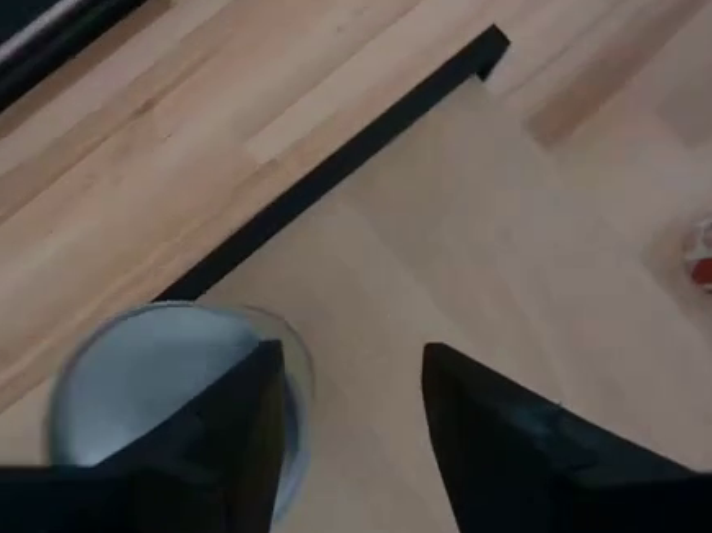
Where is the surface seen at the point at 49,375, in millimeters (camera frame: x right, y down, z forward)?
(-220, 78, 361)

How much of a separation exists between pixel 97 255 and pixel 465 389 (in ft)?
1.162

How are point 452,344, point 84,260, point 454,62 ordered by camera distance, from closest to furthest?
point 454,62 → point 452,344 → point 84,260

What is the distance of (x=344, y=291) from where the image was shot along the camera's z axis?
0.760 ft

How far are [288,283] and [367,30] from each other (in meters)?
0.249

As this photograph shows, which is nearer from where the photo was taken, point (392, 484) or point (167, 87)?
point (392, 484)

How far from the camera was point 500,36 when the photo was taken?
213 millimetres

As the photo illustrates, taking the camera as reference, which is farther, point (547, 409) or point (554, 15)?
point (554, 15)

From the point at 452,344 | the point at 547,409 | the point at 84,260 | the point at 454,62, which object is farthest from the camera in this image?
the point at 84,260

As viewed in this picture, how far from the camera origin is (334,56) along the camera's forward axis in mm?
393

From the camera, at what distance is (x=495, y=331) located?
9.23 inches

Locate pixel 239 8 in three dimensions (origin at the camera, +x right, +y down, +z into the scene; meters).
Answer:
(-0.087, -0.192, 0.393)

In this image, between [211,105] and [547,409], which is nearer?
[547,409]

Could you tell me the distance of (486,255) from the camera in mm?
237

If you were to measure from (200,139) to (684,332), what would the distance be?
1.044 feet

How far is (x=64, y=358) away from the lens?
0.363 m

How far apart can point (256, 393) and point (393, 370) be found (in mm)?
157

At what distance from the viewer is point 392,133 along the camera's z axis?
0.682 feet

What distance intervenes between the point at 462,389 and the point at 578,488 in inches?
1.15

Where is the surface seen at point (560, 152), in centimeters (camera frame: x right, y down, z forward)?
(14.7, -8.2, 39.6)

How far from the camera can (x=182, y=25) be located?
0.389 metres

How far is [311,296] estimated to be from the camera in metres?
0.230

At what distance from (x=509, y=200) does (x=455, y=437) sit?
16.9 cm
